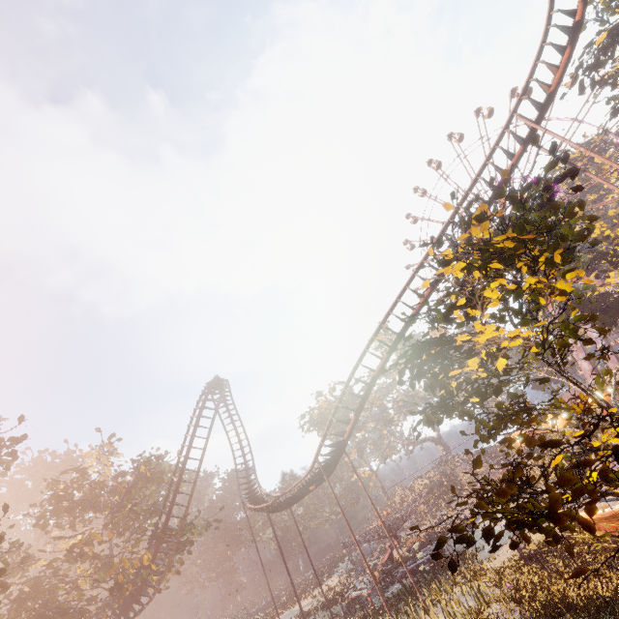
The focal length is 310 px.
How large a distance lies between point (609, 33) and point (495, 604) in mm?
43140

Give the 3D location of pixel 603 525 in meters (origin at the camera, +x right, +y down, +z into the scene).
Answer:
(12.14, 8.94, 12.80)

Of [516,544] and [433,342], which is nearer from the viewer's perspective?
[516,544]

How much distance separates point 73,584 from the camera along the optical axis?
2359cm

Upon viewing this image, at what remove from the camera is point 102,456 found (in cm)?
3102

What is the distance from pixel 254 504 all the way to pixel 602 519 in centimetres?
2743

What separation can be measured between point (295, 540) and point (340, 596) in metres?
40.7

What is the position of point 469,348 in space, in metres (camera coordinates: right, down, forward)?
(2.46, 0.60, 4.76)

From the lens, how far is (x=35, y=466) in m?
61.5

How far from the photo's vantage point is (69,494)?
26812mm

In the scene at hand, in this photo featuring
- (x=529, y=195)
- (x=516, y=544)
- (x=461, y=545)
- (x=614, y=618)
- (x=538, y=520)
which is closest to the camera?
(x=516, y=544)

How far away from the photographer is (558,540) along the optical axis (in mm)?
4047

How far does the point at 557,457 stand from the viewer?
3.62 m

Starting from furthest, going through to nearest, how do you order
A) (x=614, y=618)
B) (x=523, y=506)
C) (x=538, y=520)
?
(x=614, y=618) → (x=523, y=506) → (x=538, y=520)

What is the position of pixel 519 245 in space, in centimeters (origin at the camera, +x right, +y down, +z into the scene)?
(273, -83, 402)

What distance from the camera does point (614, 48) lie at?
28.6 m

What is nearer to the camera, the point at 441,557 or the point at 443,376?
the point at 441,557

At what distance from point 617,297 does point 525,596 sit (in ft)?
106

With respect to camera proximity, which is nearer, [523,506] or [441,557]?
[441,557]

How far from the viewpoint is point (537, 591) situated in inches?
494

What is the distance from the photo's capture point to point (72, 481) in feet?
105

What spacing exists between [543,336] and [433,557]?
3.42m

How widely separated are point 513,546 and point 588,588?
13591mm
